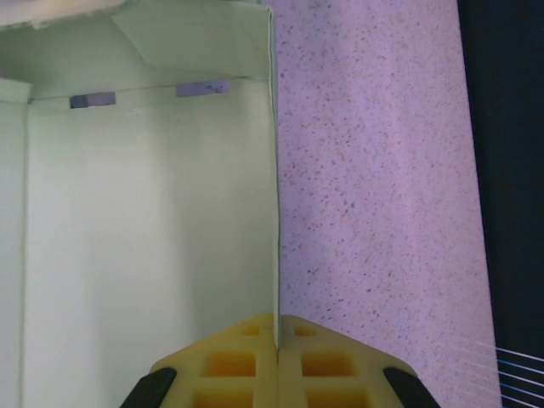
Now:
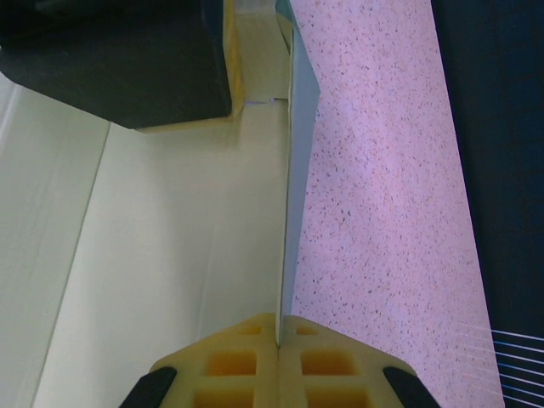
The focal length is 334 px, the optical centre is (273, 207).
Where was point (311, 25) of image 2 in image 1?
[328, 6]
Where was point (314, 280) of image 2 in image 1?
[310, 271]
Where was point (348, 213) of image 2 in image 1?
[352, 205]
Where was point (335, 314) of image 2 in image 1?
[329, 309]
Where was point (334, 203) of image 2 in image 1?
[337, 193]
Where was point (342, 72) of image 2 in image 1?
[356, 59]
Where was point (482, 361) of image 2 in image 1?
[483, 379]
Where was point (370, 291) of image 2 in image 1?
[368, 290]
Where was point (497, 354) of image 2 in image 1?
[500, 373]
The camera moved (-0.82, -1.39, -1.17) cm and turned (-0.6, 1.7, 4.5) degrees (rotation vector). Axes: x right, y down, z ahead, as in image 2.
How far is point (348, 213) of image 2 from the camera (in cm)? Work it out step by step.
Match in image 1: (352, 205)
Lens distortion: small
Corrected for the turn = (352, 205) rotated by (0.6, -1.7, -4.5) degrees = (341, 196)
Shift in y = 196 - 213 = -17 px
Pixels from centre = 196 - 207 = -11 px
Depth = (focal length · move down - pixels from centre · move ahead) / shift = (334 · (-1.39) - (-11) · (-1.17)) / (-17) = (-464.26 - 12.87) / (-17) = -477.13 / (-17) = 28.1 cm
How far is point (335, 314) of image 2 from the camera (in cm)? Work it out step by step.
Match in image 1: (329, 309)
Lens distortion: small
Corrected for the turn = (329, 309) rotated by (0.6, -1.7, -4.5) degrees = (326, 300)
Shift in y = 300 - 314 = -14 px
Pixels from centre = 300 - 207 = 93 px
Depth = (focal length · move down - pixels from centre · move ahead) / shift = (334 · (-1.39) - 93 · (-1.17)) / (-14) = (-464.26 - (-108.81)) / (-14) = -355.45 / (-14) = 25.4 cm
